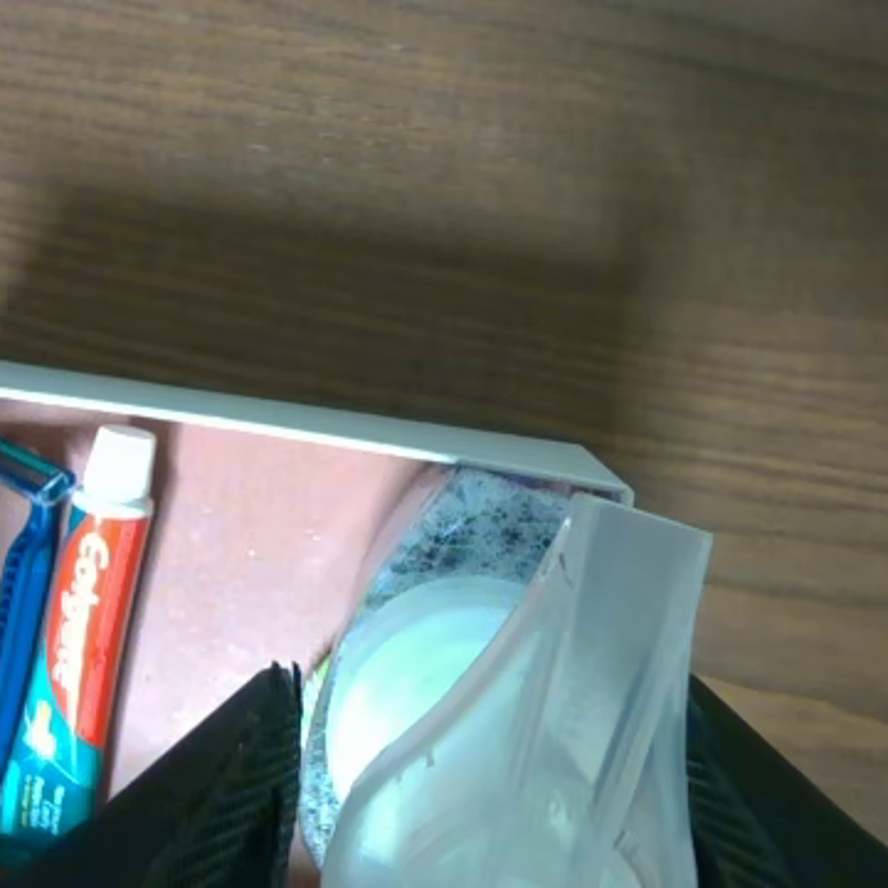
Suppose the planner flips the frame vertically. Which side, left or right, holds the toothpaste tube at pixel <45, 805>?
left
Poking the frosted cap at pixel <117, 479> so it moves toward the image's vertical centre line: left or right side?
left
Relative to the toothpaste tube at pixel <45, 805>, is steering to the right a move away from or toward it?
away from
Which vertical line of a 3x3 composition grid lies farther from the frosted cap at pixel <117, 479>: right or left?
right
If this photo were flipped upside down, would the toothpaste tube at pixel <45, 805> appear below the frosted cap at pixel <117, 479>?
no
